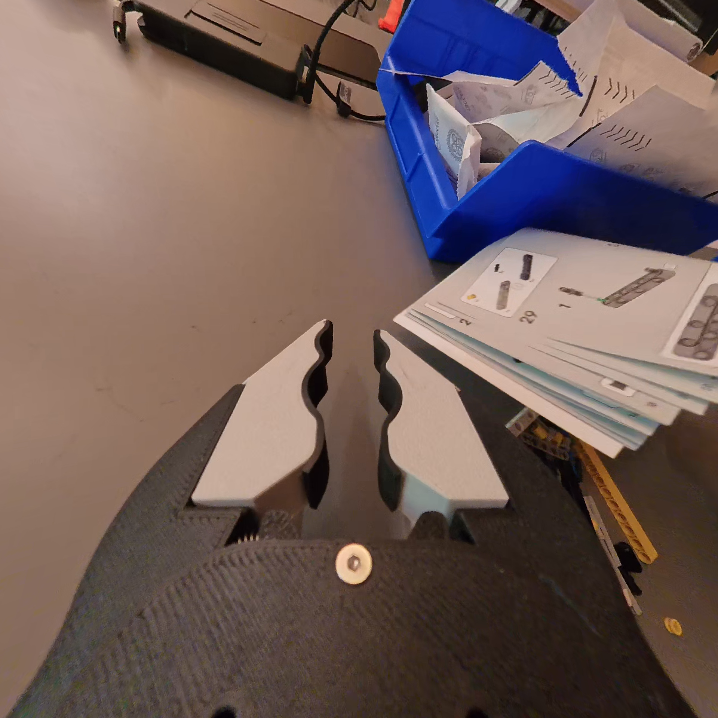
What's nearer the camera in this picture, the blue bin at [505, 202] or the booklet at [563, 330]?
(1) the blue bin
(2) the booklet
(2)
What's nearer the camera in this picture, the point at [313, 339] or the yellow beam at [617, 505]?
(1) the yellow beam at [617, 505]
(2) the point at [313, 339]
(2)
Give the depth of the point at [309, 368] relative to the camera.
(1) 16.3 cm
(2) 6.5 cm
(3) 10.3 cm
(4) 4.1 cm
(3)
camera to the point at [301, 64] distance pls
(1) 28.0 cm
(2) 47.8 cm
(1)
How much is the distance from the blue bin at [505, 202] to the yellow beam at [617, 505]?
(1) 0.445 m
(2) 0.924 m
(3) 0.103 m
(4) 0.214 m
(4)
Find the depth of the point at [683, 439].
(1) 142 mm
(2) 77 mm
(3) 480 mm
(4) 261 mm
(4)
